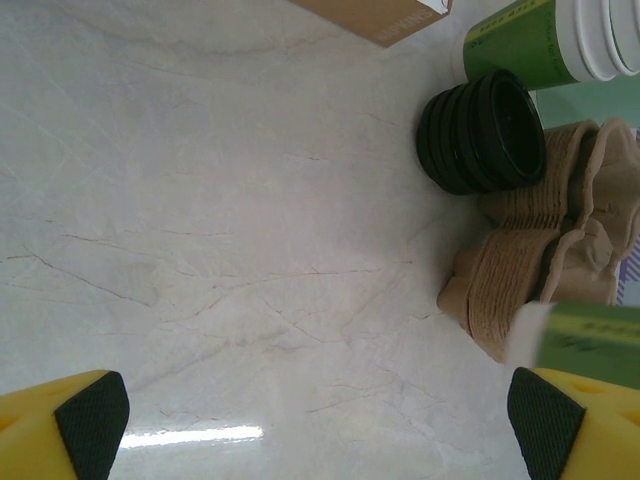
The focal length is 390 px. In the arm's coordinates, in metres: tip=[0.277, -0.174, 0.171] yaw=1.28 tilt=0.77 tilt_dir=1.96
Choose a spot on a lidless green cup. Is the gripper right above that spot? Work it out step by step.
Lidless green cup: at (530, 39)
Spot straight below the gripper: (149, 306)
Error right in the image ≈ 0.251 m
Error up in the image ≈ 0.185 m
Image right, in the arm's axes = (cos(yaw), sin(yaw)) = (cos(1.28), sin(1.28)) = (0.287, 0.958)
Image up, in the arm's axes = (-sin(yaw), cos(yaw)) = (-0.958, 0.287)
Move = error right × image right + error up × image up = 0.251 × (0.287, 0.958) + 0.185 × (-0.958, 0.287) = (-0.105, 0.294) m
Target = tip + move = (0.277, -0.174) + (-0.105, 0.294) = (0.172, 0.120) m
Distance to move = √((-0.105)² + 0.294²) = 0.312 m
Lined up (within 0.02 m)? 0.312 ≥ 0.02, so no
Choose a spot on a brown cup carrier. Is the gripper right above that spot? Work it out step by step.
Brown cup carrier: at (558, 244)
Spot straight below the gripper: (149, 306)
Error right in the image ≈ 0.261 m
Error up in the image ≈ 0.030 m
Image right, in the arm's axes = (cos(yaw), sin(yaw)) = (cos(1.28), sin(1.28)) = (0.287, 0.958)
Image up, in the arm's axes = (-sin(yaw), cos(yaw)) = (-0.958, 0.287)
Move = error right × image right + error up × image up = 0.261 × (0.287, 0.958) + 0.030 × (-0.958, 0.287) = (0.046, 0.259) m
Target = tip + move = (0.277, -0.174) + (0.046, 0.259) = (0.323, 0.085) m
Distance to move = √(0.046² + 0.259²) = 0.263 m
Lined up (within 0.02 m)? 0.263 ≥ 0.02, so no
